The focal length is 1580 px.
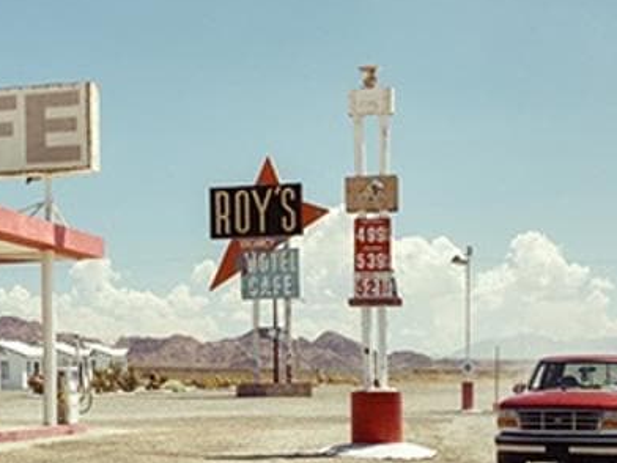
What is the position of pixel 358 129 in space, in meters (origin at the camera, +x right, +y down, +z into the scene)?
(0.91, -1.88, 29.45)

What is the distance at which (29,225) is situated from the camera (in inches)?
1342

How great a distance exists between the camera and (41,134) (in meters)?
39.7

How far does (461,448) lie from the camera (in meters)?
30.5

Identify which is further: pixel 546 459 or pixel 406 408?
pixel 406 408

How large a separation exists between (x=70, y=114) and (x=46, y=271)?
14.7 ft

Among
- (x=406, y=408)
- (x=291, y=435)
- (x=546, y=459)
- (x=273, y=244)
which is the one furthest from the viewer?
(x=273, y=244)

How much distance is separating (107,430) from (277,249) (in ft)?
111

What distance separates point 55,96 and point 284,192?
418 inches

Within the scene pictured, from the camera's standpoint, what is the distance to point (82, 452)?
29.4 metres

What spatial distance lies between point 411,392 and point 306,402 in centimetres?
1087

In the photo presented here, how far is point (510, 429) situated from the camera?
22.8 metres

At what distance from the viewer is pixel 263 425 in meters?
40.3

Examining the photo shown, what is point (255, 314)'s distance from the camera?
7196 cm

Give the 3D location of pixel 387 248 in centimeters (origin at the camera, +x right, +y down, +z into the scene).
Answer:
(143, 30, 2897)

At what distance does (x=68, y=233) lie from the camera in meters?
36.6

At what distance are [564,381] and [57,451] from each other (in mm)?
10424

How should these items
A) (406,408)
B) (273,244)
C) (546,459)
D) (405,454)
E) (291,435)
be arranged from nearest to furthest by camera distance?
1. (546,459)
2. (405,454)
3. (291,435)
4. (406,408)
5. (273,244)

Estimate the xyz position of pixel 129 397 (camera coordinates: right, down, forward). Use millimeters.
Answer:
(-7953, 7404, 70304)

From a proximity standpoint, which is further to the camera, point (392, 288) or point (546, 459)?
point (392, 288)

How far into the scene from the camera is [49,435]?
35.0 m

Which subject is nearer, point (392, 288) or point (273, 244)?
point (392, 288)

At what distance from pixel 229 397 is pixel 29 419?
24.3 m
